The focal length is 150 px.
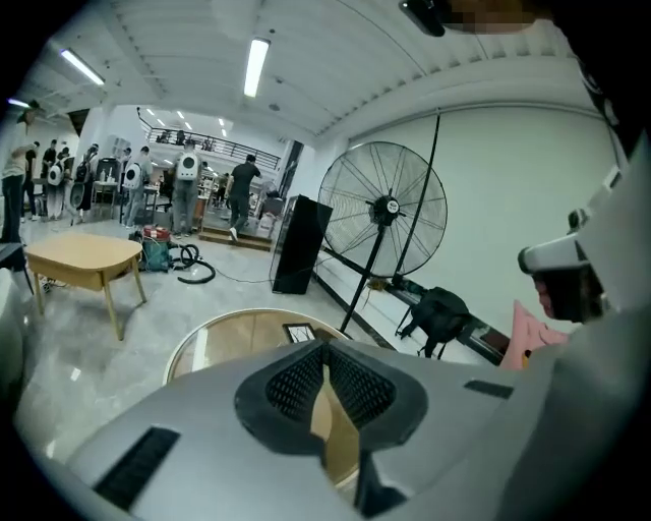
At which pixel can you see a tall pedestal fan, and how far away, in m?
(383, 209), 0.871 m

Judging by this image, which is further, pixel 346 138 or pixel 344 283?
pixel 346 138

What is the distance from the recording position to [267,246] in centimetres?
365.0

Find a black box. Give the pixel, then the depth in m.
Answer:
(300, 245), 1.740 m

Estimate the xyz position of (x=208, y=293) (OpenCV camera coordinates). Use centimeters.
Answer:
(-120.4, 34.8, 133.4)

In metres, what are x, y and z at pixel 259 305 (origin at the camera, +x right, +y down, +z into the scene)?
(-0.673, 0.474, 1.473)

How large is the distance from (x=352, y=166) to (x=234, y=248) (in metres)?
3.02

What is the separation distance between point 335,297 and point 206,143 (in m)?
6.20

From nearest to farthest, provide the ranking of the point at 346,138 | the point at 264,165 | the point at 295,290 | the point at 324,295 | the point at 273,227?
1. the point at 295,290
2. the point at 324,295
3. the point at 346,138
4. the point at 273,227
5. the point at 264,165

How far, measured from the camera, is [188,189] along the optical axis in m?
2.25

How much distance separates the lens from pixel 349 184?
0.89 meters

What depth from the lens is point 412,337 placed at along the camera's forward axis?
3.704 feet

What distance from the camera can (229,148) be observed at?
401.2 cm

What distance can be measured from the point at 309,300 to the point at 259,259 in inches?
58.81

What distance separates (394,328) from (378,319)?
0.663ft

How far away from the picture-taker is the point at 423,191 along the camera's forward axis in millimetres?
809

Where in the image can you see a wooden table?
[82,259]

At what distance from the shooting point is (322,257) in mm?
2732

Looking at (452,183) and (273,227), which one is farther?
(273,227)

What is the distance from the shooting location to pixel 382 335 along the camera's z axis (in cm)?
139.8
